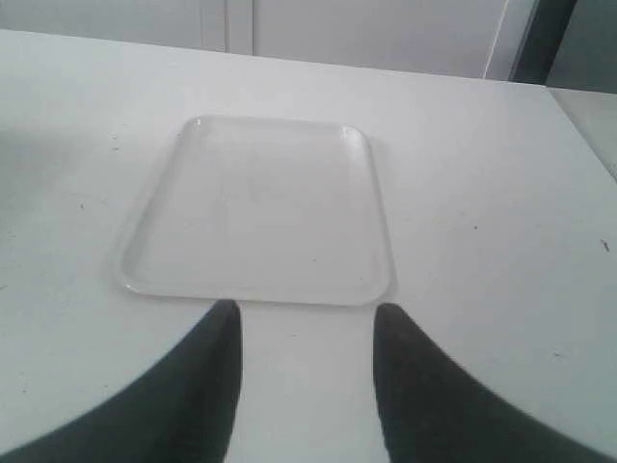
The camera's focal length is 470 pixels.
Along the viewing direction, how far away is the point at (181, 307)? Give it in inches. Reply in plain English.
Looking through the camera, the point at (181, 307) is about 12.3 inches away.

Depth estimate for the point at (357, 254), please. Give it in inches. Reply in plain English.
Looking through the camera, the point at (357, 254) is about 14.4 inches away.

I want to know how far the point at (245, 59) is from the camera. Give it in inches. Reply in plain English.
Along the camera's viewing axis, the point at (245, 59) is 27.5 inches out.

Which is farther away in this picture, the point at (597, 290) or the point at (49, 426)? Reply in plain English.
As for the point at (597, 290) and the point at (49, 426), the farther away is the point at (597, 290).

